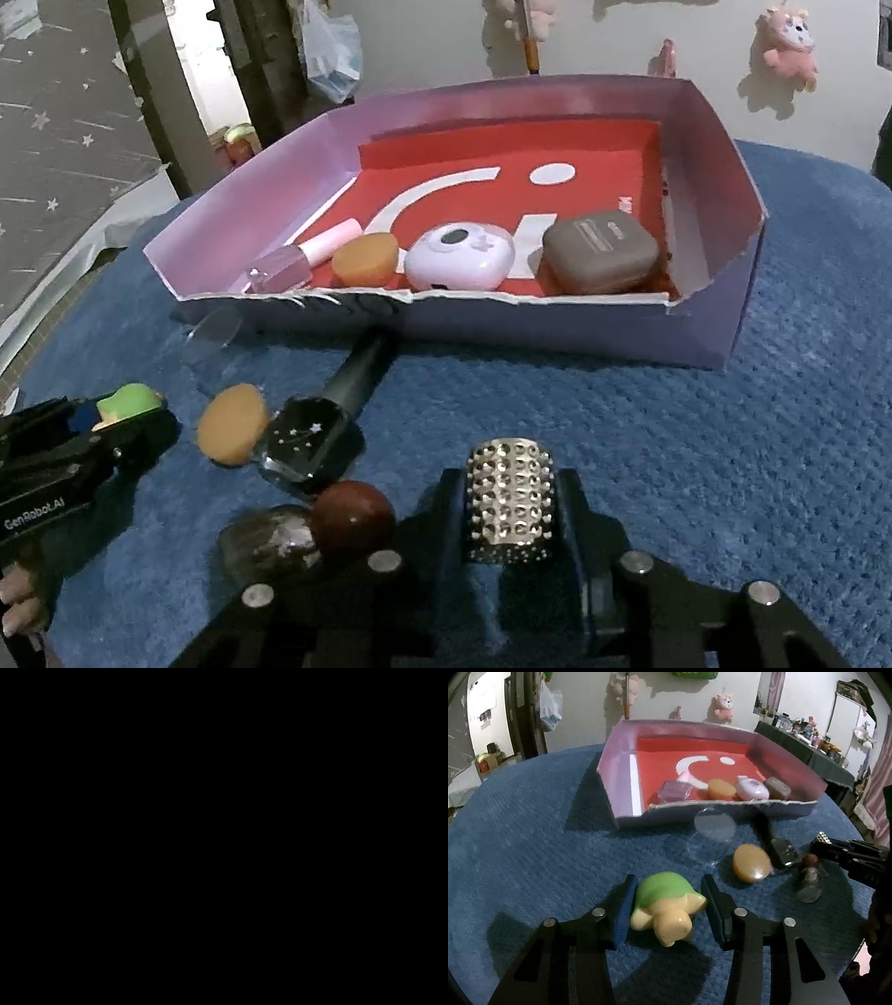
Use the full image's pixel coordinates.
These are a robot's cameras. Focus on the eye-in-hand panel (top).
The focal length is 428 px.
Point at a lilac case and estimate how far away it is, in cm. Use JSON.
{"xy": [460, 256], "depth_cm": 18.6}
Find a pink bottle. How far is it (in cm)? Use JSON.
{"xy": [298, 259], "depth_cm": 22.1}
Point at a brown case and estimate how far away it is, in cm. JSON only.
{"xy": [599, 254], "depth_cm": 17.6}
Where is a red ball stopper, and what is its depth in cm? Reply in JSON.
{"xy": [355, 518], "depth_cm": 11.3}
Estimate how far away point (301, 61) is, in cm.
71.8
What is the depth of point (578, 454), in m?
0.14
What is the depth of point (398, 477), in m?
0.14
